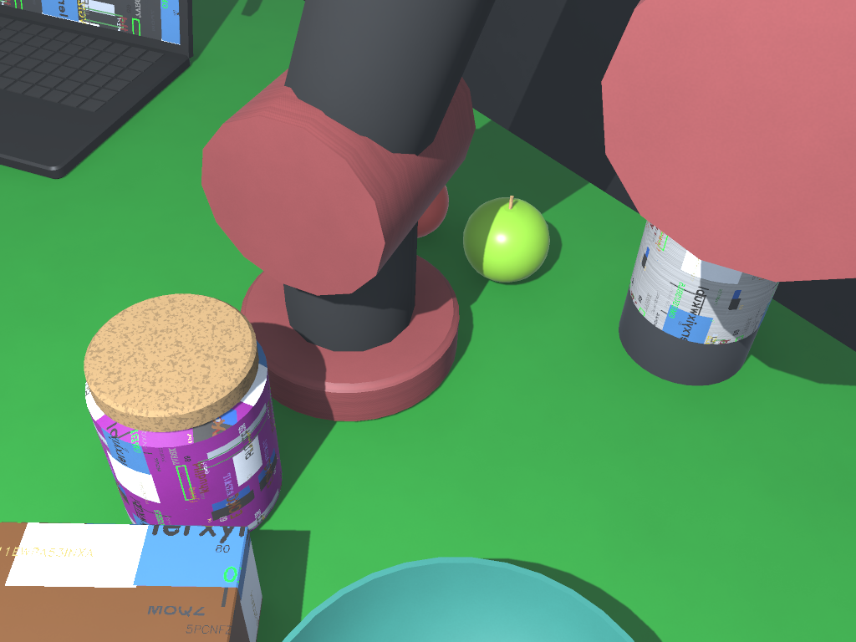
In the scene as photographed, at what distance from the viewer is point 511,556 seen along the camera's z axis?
484 mm

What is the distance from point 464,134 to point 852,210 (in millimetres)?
276

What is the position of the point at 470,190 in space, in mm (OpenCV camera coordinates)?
(35, -108, 722)

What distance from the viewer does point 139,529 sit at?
40.6 centimetres

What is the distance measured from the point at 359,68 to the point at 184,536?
0.229 meters

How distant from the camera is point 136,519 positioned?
468 millimetres

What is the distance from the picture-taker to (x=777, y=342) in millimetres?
610

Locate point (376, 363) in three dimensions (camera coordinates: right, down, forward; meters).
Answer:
(-0.031, 0.026, 0.535)

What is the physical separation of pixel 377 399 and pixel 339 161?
171mm

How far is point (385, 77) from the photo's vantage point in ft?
1.298

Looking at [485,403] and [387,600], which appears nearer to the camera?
[387,600]

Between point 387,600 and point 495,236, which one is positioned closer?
point 387,600

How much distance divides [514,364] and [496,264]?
73 mm

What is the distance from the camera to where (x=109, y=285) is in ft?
2.052

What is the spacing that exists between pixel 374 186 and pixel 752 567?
0.966 ft

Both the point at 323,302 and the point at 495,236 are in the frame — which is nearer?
the point at 323,302

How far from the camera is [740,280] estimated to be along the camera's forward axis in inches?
20.14

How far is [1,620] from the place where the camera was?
373mm

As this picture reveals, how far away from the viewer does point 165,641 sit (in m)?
0.369

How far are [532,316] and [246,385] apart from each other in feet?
0.849

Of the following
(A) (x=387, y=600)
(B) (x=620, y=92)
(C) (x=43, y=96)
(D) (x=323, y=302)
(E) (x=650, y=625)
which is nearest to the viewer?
(B) (x=620, y=92)

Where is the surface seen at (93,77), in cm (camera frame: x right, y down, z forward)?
(-30.7, -22.4, 80.3)

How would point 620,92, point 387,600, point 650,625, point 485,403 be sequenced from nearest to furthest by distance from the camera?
point 620,92 < point 387,600 < point 650,625 < point 485,403
